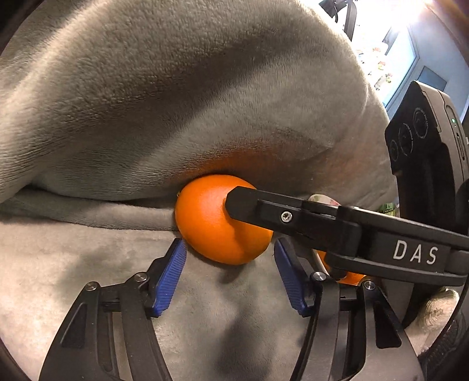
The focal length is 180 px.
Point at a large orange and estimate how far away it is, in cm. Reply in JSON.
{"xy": [225, 240], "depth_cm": 10.9}
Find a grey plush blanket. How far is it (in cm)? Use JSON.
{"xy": [124, 101], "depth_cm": 5.7}
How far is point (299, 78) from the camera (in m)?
0.084
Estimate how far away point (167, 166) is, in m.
0.104
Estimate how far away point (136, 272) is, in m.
0.102
